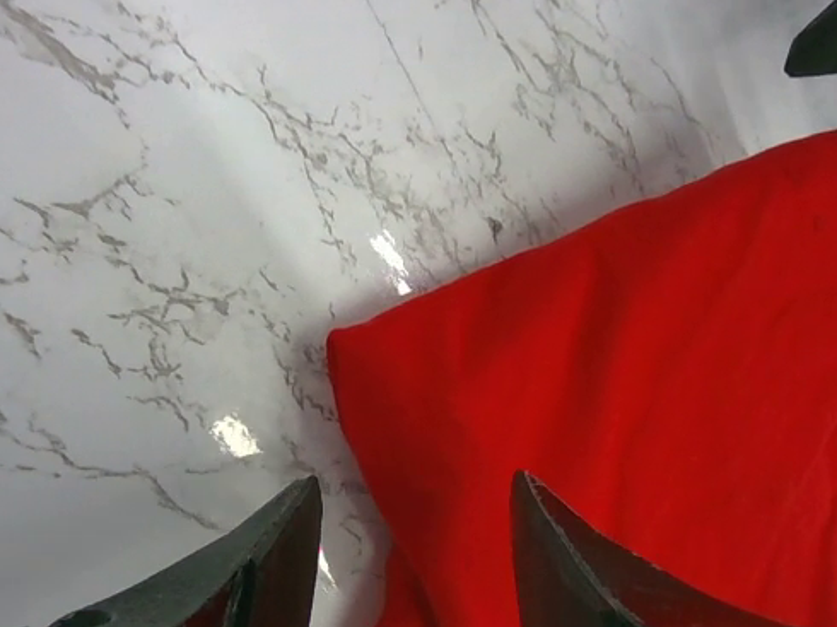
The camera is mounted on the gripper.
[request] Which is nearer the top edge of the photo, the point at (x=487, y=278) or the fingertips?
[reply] the point at (x=487, y=278)
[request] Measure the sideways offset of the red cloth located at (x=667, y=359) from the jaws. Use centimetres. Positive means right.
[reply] 7.5
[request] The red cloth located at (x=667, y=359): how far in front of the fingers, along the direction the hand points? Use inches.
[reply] 2.2
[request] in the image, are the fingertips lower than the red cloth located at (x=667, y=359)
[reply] yes
